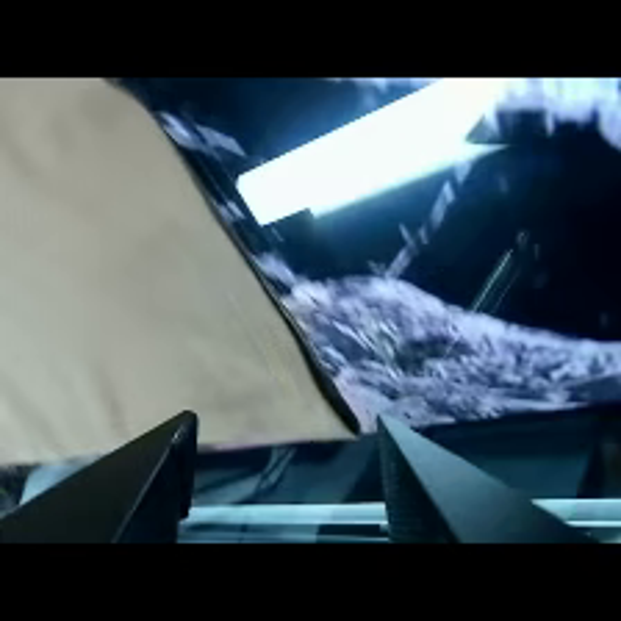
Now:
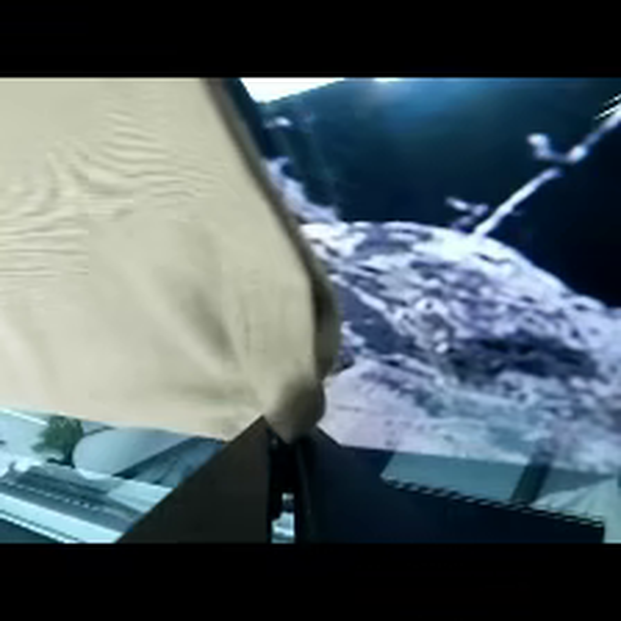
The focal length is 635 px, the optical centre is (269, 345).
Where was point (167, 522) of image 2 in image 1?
on the gripper
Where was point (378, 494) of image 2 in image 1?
on the gripper
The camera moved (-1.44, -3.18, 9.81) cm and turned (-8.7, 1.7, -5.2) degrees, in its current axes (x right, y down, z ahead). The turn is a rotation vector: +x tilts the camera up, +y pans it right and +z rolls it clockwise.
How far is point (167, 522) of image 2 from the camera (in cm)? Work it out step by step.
Same point in image 1: it moves with the camera, so can't triangulate
Depth by eye: about 13.3 cm
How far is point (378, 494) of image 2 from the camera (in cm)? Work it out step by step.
Same point in image 1: it moves with the camera, so can't triangulate
Depth by eye: about 13.9 cm
